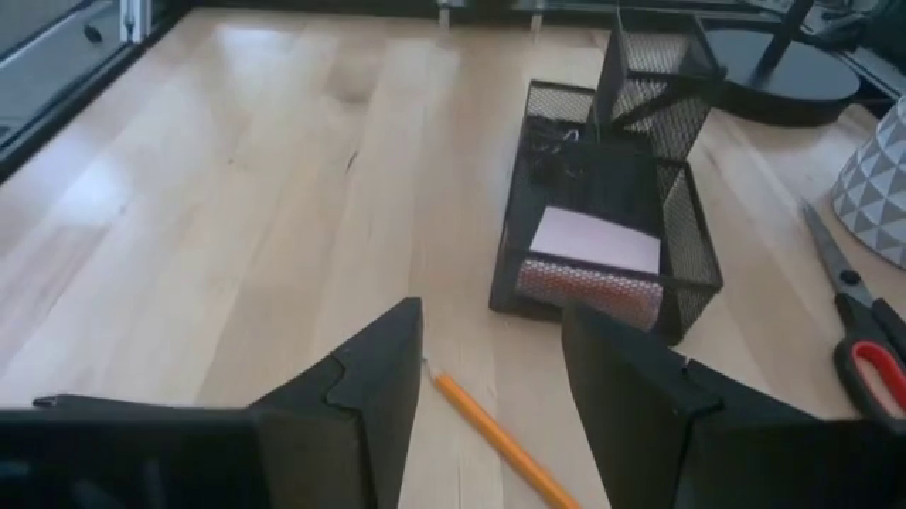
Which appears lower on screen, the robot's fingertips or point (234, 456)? Point (234, 456).
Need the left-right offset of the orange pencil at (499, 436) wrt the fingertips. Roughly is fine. Right: 1 cm.
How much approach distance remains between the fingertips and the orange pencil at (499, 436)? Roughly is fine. ~7 cm.
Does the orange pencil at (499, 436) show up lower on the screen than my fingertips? Yes.
